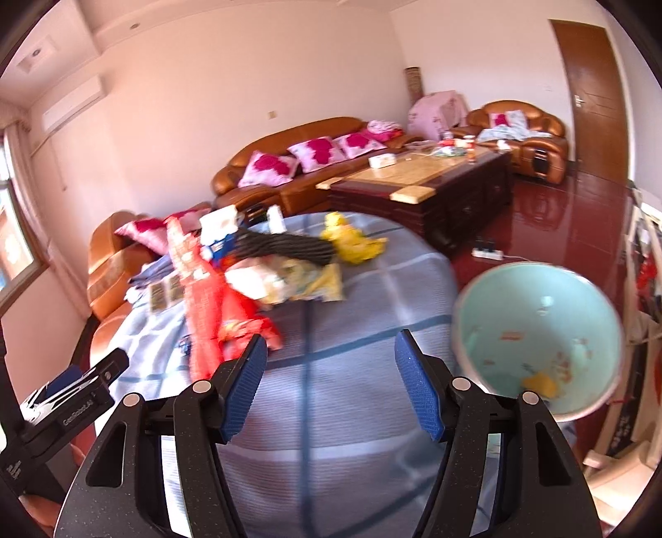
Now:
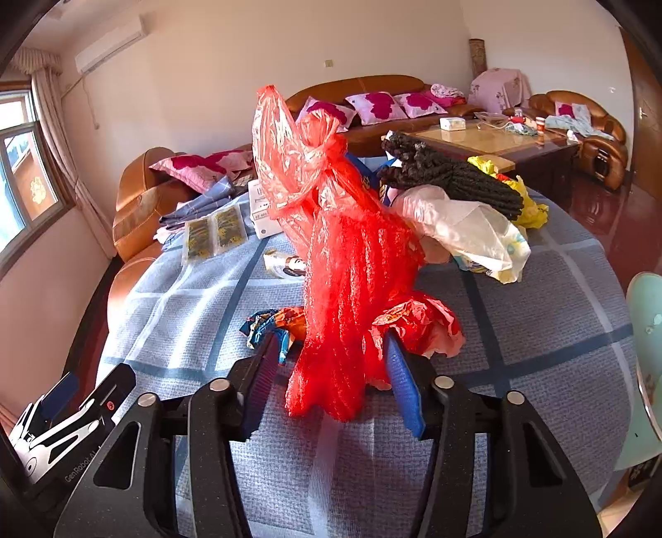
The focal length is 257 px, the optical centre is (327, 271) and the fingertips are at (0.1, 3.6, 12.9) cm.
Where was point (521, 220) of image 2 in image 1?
[350, 256]
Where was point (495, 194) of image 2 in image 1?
[304, 249]
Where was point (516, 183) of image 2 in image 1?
[348, 231]
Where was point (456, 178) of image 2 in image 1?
[274, 247]
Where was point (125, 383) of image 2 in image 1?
[120, 361]
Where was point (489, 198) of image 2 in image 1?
[304, 252]
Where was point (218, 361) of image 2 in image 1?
[169, 367]
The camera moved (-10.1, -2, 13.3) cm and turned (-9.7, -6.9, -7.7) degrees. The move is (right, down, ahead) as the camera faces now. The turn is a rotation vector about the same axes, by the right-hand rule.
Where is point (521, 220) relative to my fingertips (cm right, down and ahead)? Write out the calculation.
In image 1: (350, 256)
Lens distortion: too large to triangulate
Estimated depth ≈ 18.6 cm
Right of the camera ≈ 18.3 cm
Down from the camera ≈ -4.8 cm
From the fingertips = (right, down, depth) - fingertips = (18.3, -4.8, 18.6) - (0.1, 3.6, 12.9) = (18.2, -8.4, 5.7) cm
Between the fingers? no
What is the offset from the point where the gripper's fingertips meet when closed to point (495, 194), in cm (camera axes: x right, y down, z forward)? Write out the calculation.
In image 1: (304, 249)
Lens distortion: too large to triangulate
Estimated depth ≈ 14.6 cm
Right of the camera ≈ 11.8 cm
Down from the camera ≈ -5.4 cm
From the fingertips = (right, down, depth) - fingertips = (11.8, -5.4, 14.6) - (0.1, 3.6, 12.9) = (11.7, -9.0, 1.7) cm
Between the fingers? no
